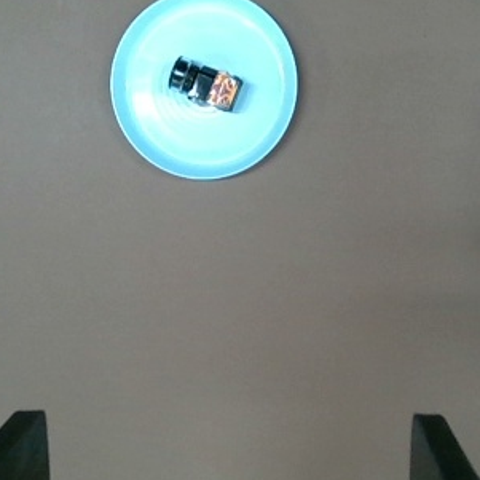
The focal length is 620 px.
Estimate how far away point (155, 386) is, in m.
0.665
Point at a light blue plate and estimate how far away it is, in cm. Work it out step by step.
Location: (216, 27)
Edge pixels: (110, 84), (295, 84)
Size in the image = 295 - 110 = 185 px
Physical size ≈ 18.5 cm
Distance = focal length * physical size / size in the image = 620 * 18.5 / 185 = 62.0 cm
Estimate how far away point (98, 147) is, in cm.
64.1
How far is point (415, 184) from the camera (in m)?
0.625
